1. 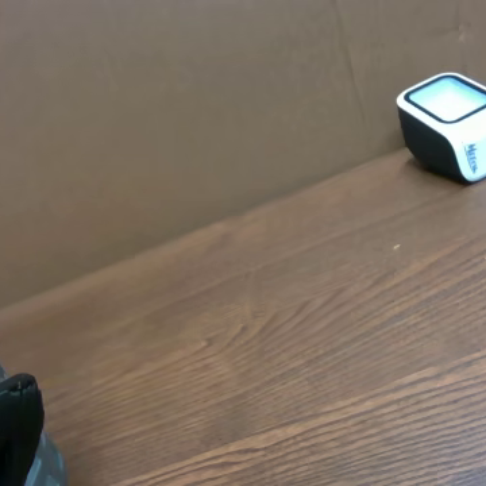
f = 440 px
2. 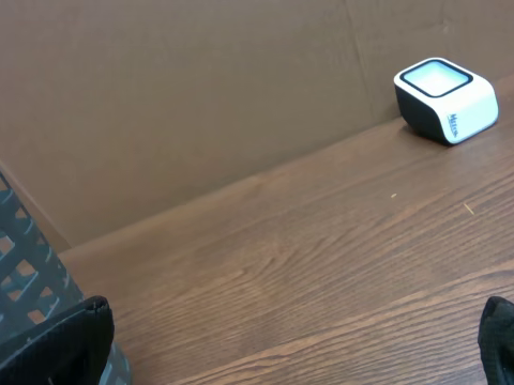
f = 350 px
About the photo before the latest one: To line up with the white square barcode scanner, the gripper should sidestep right.
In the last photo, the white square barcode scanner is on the right.
